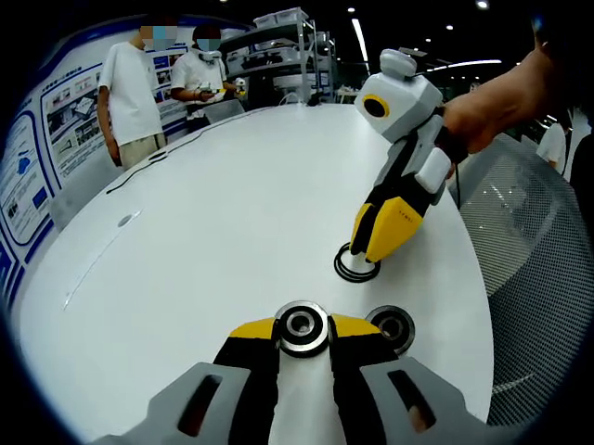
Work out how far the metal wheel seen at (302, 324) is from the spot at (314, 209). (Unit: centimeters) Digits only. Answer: 16.4
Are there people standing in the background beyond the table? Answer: Yes, people are standing in the background on the left.
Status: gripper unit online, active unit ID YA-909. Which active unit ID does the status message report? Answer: YA-909
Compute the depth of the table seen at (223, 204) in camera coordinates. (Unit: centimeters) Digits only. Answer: 29.0
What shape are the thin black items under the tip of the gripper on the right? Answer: They are ring-shaped, like thin circular loops.
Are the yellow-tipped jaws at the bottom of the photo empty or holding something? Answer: Holding something
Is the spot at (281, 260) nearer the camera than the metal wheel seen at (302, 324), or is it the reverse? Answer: metal wheel seen at (302, 324)
